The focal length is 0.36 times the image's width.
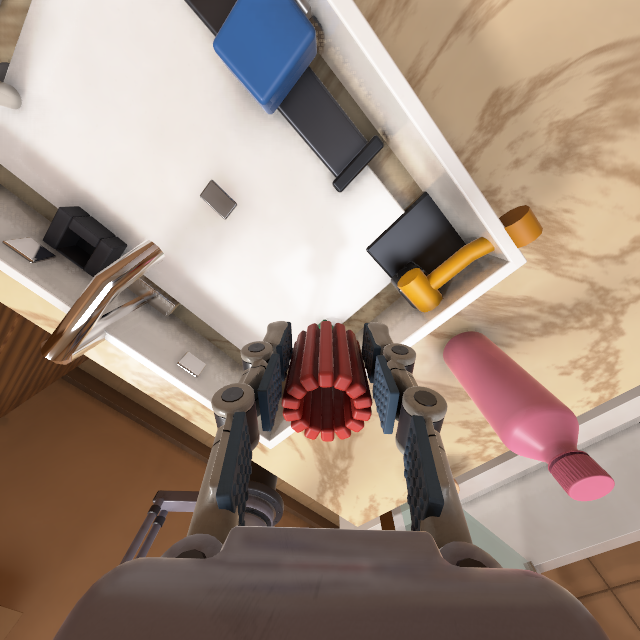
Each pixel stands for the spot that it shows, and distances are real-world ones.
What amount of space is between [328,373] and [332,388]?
0.048 metres

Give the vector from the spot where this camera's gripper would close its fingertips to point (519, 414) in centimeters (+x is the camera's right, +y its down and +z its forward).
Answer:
(17.9, 6.8, 9.9)

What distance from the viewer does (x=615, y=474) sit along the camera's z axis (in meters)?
1.409

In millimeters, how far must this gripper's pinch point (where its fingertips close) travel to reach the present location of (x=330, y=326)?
23

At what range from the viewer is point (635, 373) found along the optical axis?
388 millimetres

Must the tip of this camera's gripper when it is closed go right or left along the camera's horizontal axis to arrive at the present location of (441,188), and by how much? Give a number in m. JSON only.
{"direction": "right", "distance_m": 0.109}

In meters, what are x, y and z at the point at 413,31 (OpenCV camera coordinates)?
(0.085, -0.264, 0.236)

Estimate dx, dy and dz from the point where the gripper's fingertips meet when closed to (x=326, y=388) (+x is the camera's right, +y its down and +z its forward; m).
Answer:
(0.000, 0.023, 0.018)

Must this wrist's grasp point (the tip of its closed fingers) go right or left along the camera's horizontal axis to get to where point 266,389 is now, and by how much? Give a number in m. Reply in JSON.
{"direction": "left", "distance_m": 0.024}

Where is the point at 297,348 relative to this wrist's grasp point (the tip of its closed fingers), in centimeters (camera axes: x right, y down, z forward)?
(-1.7, -0.3, 0.8)

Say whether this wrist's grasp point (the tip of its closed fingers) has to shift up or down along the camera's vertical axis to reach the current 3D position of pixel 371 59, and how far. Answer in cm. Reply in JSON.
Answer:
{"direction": "up", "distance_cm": 19.8}

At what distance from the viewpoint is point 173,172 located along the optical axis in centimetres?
27.9

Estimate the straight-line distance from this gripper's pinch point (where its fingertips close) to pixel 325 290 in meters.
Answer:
0.201

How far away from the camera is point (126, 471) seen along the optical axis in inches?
56.25

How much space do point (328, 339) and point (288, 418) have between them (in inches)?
1.76

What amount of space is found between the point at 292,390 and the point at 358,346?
58 mm

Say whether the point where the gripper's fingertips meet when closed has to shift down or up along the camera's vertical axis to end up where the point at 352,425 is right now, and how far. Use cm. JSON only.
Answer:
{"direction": "down", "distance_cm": 3.3}

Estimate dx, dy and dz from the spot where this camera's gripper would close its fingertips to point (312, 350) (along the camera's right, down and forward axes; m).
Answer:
(-0.008, -0.003, -0.005)

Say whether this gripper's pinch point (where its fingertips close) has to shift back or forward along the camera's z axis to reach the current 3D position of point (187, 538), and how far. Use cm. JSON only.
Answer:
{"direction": "back", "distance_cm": 8.5}

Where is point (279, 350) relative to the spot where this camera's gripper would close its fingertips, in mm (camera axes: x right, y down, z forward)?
(-24, -4, -12)
